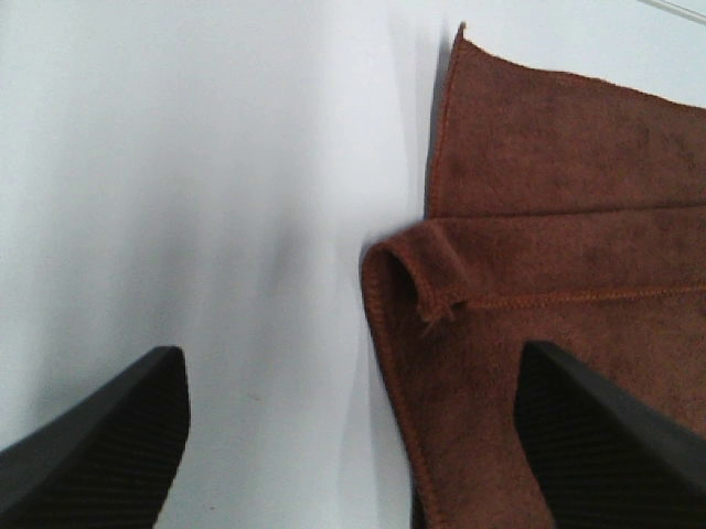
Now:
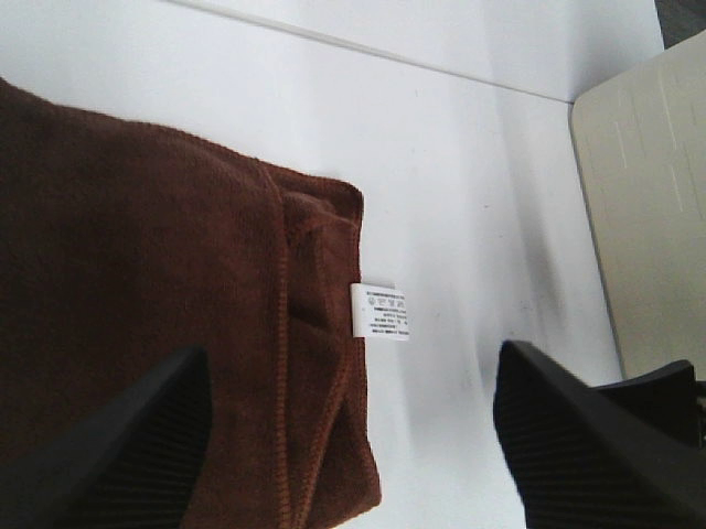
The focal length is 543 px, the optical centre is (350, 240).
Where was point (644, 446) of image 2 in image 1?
on the gripper
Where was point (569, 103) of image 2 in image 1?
out of view
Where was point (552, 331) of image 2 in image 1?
out of view
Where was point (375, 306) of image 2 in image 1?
out of view
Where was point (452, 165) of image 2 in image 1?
out of view
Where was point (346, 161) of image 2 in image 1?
out of view
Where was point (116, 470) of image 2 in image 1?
on the gripper
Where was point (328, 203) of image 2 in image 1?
out of view
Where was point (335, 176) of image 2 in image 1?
out of view
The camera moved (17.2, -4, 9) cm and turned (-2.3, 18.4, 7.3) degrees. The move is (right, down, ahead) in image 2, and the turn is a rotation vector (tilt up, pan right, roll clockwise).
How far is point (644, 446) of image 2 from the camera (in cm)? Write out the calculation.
Match in image 1: it moves with the camera, so can't triangulate
Depth by eye ≈ 7.7 cm
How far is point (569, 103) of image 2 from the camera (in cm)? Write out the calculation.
Match in image 1: out of view, so can't triangulate
Depth by eye ≈ 44.0 cm
